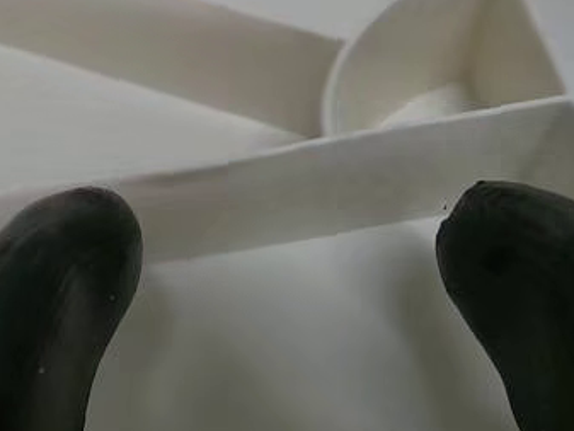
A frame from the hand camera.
Taking 0.07 meters as the threshold, is pixel (184, 189) beyond it from the camera?
Yes.
From this vantage point, how far off is pixel (557, 159)? Report lengths in m.
Roughly 0.113 meters.
From where this photo was taken, how far away is pixel (22, 169)? Report lengths in m.
I'd estimate 0.141 meters.
What's the depth of pixel (339, 237) in this frame? Report lengths in m.
I'd estimate 0.124 meters.
How far off is pixel (58, 399) from whoever took this picture? Report lengths in m.
It's 0.069 meters away.
In the actual world, pixel (184, 189) is how far from pixel (539, 230)? Report lengths in m.
The distance is about 0.057 meters.
Let me know the depth of pixel (539, 230). Report lengths in m.
0.080 meters from the camera.
